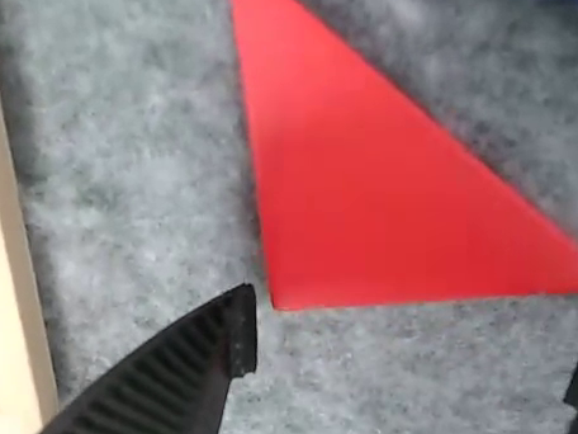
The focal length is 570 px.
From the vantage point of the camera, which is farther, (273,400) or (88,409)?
(273,400)

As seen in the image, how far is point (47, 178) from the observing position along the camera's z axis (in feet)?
0.396

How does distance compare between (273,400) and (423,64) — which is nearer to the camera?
(423,64)

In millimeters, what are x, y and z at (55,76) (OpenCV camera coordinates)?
(-46, -27, 113)

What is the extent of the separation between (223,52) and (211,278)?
0.048 m

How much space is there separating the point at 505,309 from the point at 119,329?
8.7 centimetres

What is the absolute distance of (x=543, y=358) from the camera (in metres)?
0.128

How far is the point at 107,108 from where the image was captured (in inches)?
4.50

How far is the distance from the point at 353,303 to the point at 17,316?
0.071 metres

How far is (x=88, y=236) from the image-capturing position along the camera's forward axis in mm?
125

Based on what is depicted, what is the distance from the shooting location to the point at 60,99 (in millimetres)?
114

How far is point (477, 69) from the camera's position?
4.20 inches

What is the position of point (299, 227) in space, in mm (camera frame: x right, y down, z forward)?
(2, 2, 114)

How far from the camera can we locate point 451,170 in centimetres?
11.0

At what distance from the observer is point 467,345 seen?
12.8cm

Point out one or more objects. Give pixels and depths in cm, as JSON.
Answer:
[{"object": "red triangle", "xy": [374, 188], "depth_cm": 11.1}]

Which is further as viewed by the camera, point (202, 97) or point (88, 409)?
point (202, 97)

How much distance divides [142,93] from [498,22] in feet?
0.225
